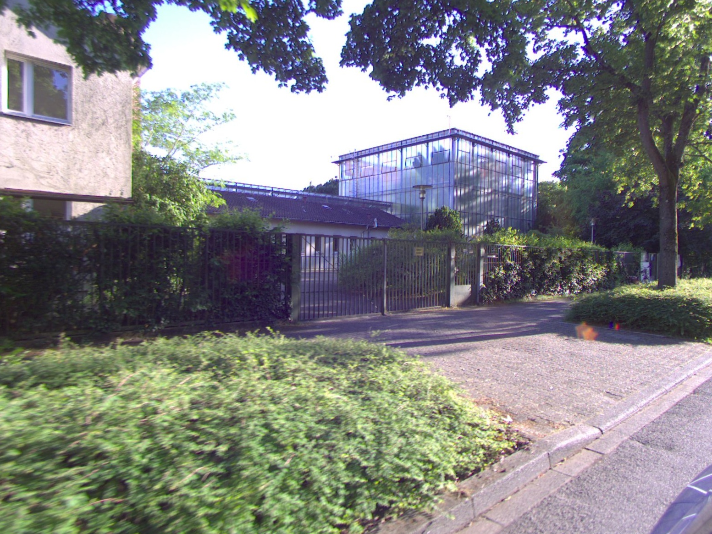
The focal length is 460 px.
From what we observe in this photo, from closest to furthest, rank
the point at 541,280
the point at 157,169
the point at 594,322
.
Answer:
1. the point at 594,322
2. the point at 157,169
3. the point at 541,280

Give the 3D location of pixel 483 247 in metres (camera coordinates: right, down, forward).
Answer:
(3.82, -0.57, 13.78)

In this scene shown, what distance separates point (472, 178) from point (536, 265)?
27.1 m

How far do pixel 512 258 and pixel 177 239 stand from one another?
410 inches

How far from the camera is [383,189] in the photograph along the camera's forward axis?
4489 centimetres

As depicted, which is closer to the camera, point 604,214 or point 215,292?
point 215,292

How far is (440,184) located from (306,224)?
14.8 metres

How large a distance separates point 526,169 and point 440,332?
1685 inches

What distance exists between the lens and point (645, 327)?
30.6 feet

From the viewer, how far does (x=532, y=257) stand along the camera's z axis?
14873 mm

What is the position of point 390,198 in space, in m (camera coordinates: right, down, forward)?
(3.34, -6.37, 43.84)

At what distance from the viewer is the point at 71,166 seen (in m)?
10.7

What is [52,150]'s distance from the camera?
10369mm

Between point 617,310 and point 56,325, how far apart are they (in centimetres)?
1023

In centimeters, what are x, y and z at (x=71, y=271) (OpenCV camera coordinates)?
(-428, 6, 666)

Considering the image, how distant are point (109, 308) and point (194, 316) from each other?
1310 millimetres

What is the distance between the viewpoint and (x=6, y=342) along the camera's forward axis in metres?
5.48

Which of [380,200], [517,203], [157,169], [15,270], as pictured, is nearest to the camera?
[15,270]

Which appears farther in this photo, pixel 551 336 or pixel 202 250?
pixel 551 336

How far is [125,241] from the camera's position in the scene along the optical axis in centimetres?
665

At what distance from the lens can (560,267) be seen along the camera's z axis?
16.1 metres

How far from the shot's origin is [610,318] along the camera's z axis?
9.87 meters
